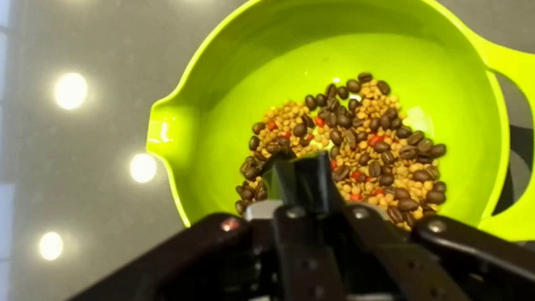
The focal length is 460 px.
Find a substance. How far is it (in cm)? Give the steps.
Pixel: (385, 175)
Opposite edges: (250, 137), (441, 156)
Apparent size = √((441 - 250)² + (156 - 137)²) = 192 px
Actual size ≈ 13.1 cm
Distance = focal length × actual size / apparent size = 460 × 13.1 / 192 = 31.4 cm
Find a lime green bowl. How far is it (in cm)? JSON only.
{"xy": [337, 25], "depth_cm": 30.8}
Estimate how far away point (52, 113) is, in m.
0.472
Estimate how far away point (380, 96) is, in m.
0.319
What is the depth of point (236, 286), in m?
0.121
